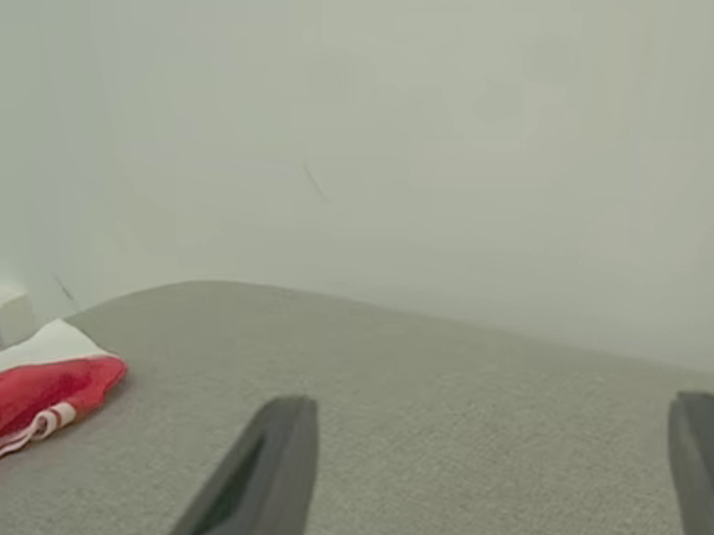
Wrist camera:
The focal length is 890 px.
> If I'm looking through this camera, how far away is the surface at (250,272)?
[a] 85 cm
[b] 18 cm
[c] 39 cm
[a]
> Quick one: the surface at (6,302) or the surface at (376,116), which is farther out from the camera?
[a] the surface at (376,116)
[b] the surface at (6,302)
[b]
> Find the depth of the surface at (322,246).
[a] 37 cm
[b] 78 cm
[b]
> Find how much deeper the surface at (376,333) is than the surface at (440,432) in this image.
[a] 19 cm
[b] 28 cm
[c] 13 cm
[c]
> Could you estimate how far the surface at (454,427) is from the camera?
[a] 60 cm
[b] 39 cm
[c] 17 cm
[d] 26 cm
[b]
